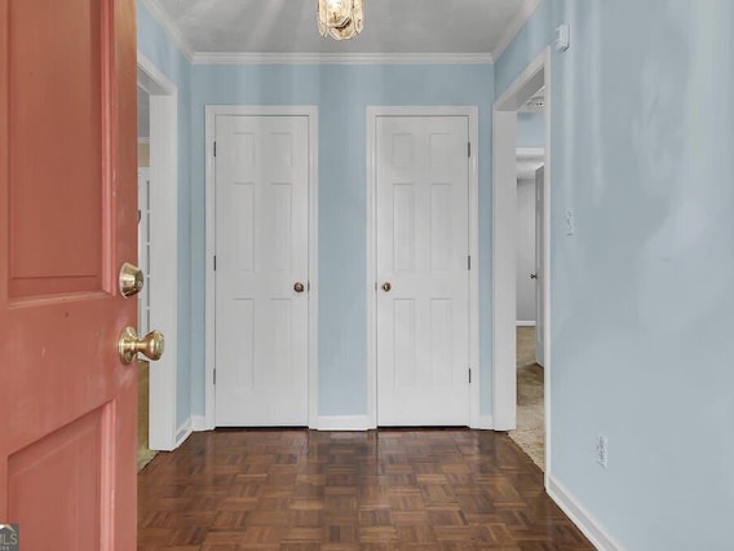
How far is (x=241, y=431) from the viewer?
364 centimetres

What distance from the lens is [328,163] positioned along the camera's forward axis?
367 cm

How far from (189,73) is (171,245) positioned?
117cm

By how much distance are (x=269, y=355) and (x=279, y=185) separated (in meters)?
1.11

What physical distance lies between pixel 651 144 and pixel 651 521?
121 centimetres

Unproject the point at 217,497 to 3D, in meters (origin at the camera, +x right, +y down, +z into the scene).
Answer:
(-0.70, 1.04, 2.61)

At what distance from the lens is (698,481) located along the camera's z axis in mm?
1590

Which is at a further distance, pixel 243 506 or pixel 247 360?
pixel 247 360

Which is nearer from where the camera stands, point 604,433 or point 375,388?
point 604,433

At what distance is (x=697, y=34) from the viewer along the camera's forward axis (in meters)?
1.59

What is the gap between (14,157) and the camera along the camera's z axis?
0.63m

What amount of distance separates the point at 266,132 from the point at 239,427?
1.95 meters

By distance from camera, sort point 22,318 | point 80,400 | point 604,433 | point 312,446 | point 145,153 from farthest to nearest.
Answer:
point 145,153
point 312,446
point 604,433
point 80,400
point 22,318

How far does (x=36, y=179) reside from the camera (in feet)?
2.21

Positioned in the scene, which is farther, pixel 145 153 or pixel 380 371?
pixel 145 153

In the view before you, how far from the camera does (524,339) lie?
25.8ft

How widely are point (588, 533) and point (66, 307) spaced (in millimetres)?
2228

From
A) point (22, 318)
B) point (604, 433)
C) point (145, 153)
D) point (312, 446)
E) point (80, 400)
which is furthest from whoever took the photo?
point (145, 153)

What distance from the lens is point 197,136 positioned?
3.63 meters

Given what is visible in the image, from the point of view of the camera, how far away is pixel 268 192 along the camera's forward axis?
3.65 meters

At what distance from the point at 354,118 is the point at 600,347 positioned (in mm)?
2219

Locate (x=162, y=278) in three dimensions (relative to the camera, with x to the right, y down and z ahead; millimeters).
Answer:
(-1210, 19, 3273)

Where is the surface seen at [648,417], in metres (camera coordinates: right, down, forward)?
(0.91, 0.46, 1.85)
